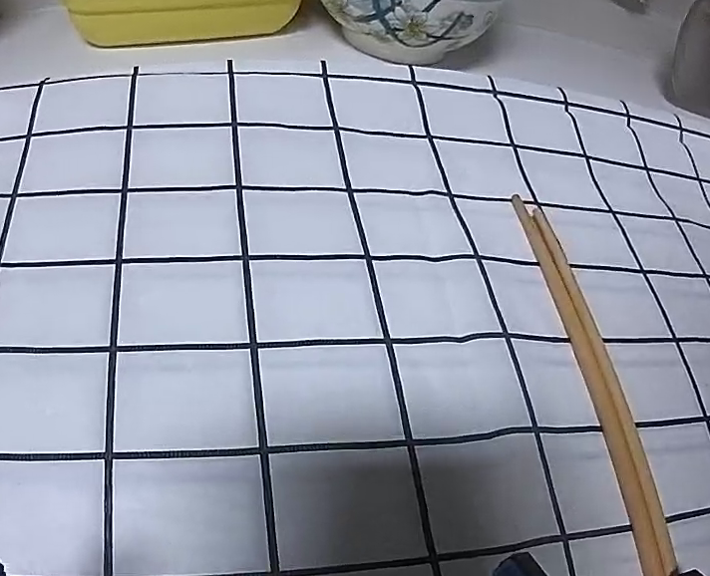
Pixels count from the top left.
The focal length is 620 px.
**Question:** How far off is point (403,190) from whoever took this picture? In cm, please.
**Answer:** 26.9 centimetres

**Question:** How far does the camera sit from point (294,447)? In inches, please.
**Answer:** 7.1 inches

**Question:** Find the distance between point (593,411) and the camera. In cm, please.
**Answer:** 21.3 centimetres

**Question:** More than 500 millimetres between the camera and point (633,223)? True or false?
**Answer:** False

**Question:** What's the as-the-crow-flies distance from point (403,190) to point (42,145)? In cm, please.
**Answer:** 16.1 centimetres

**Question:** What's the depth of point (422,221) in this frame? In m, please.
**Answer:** 0.259 metres

